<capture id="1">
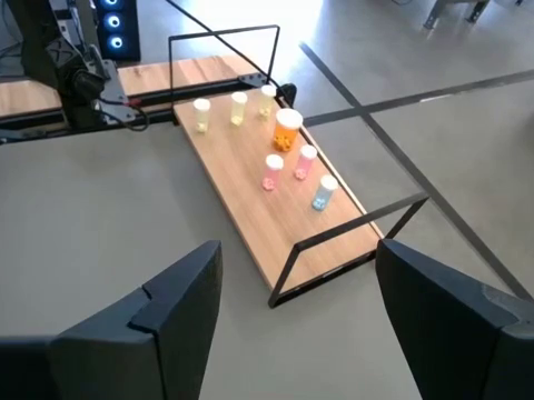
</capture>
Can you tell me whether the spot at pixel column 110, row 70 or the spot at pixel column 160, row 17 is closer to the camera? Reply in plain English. The spot at pixel column 110, row 70 is closer to the camera.
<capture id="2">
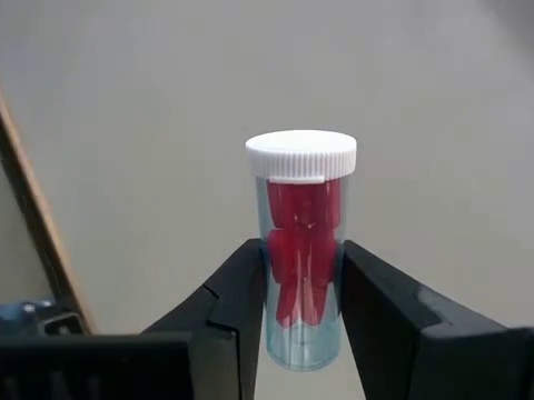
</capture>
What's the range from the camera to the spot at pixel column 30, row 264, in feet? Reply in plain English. Depth: 1.2 ft.
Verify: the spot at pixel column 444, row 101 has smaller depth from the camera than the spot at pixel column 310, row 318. nope
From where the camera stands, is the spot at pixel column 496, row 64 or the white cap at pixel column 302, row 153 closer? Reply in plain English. The white cap at pixel column 302, row 153.
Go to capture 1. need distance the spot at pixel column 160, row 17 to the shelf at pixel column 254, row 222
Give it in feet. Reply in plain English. About 7.7 ft apart.
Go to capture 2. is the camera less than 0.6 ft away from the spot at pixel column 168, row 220 nope
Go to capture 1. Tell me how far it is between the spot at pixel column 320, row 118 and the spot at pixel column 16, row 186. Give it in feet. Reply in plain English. Straight line: 5.8 ft.
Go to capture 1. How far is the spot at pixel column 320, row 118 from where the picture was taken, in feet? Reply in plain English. Close to 6.9 ft.
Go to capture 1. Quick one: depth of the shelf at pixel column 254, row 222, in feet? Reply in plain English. 1.8 ft from the camera.
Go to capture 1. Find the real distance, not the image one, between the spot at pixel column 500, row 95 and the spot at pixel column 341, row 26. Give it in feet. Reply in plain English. It comes to 4.2 ft.
